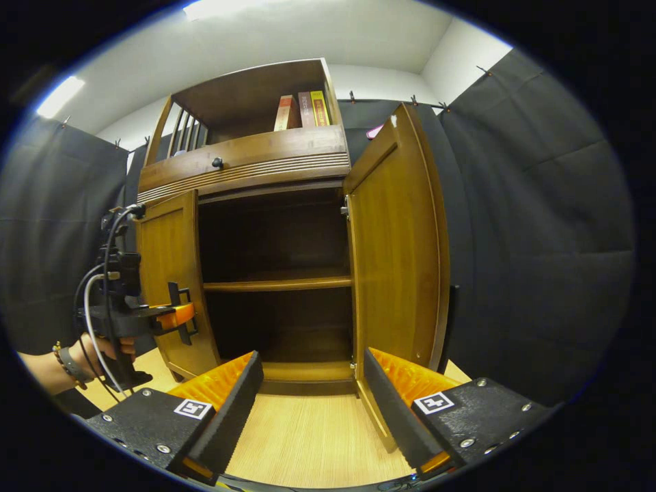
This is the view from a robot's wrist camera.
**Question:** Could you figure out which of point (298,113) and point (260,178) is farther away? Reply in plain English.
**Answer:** Looking at point (298,113) and point (260,178), the one further back is point (298,113).

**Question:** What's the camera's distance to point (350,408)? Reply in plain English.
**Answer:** The range from the camera to point (350,408) is 0.410 m.

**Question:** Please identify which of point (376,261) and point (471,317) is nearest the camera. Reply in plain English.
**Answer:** Of point (376,261) and point (471,317), the camera is closer to point (376,261).

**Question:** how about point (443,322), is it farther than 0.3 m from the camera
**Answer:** No

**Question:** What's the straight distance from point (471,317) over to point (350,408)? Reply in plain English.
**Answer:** Taking depth into account, point (471,317) and point (350,408) are 0.830 m apart.

